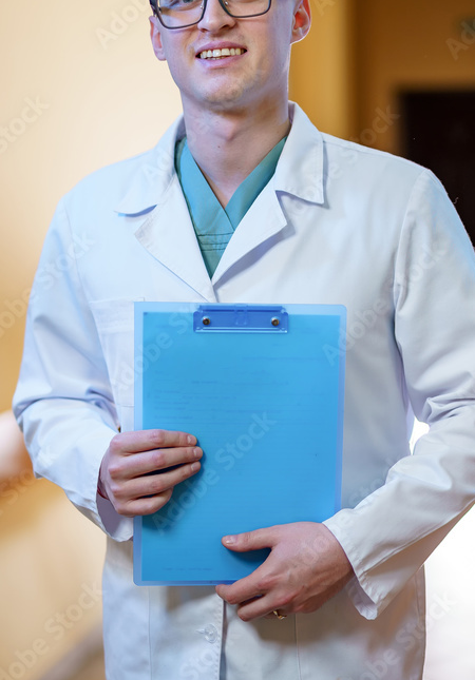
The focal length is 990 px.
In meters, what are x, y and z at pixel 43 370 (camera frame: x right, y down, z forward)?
(-0.28, 0.04, 1.43)

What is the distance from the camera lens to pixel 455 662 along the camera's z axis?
312cm

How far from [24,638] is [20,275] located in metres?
1.04

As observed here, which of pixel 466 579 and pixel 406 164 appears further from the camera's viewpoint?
pixel 466 579

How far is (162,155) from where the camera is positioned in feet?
4.60

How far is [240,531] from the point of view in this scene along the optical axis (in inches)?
47.1

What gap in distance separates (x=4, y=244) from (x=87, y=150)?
53 centimetres

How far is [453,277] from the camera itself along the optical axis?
1.24m

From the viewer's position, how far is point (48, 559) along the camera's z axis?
119 inches

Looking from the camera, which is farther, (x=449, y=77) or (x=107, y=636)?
(x=449, y=77)

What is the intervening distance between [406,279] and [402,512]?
293 mm

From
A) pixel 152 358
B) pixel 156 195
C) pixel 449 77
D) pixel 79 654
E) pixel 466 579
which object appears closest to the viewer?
pixel 152 358

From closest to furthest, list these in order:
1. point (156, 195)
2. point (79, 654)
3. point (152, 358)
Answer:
point (152, 358), point (156, 195), point (79, 654)

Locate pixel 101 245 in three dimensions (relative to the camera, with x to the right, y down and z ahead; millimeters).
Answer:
(-186, -130, 1372)

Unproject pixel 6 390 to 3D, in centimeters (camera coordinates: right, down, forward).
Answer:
(-64, 14, 279)

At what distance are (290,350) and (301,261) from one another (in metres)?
0.18

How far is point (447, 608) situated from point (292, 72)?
2966 mm

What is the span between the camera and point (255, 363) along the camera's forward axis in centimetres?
116

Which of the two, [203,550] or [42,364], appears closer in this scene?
[203,550]

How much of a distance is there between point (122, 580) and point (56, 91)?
1972 millimetres

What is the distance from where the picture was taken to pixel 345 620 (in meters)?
1.28

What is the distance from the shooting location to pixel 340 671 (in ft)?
4.17

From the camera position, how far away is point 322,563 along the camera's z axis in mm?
1148
